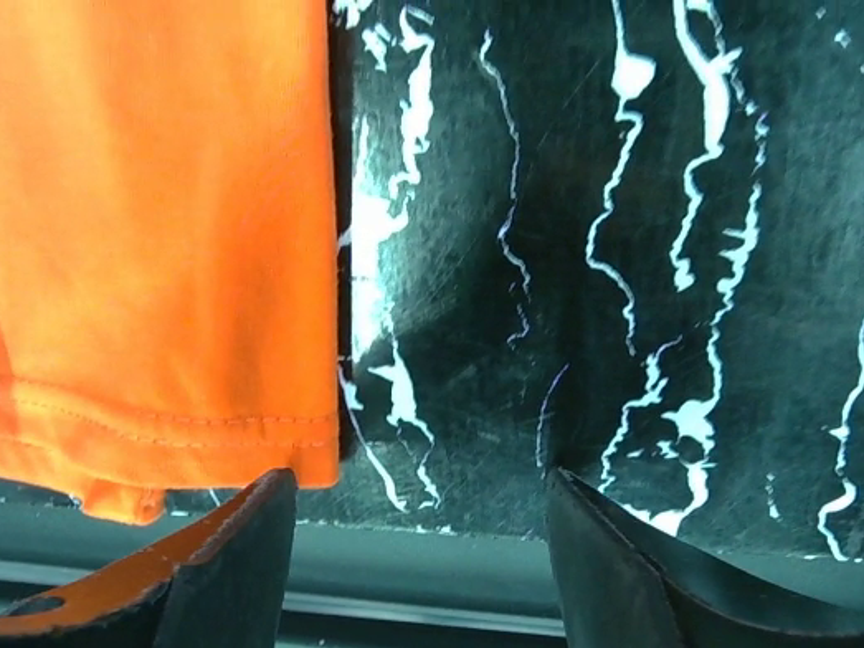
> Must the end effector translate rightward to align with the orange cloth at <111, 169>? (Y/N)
N.
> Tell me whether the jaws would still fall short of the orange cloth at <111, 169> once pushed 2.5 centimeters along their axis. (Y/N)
Y.
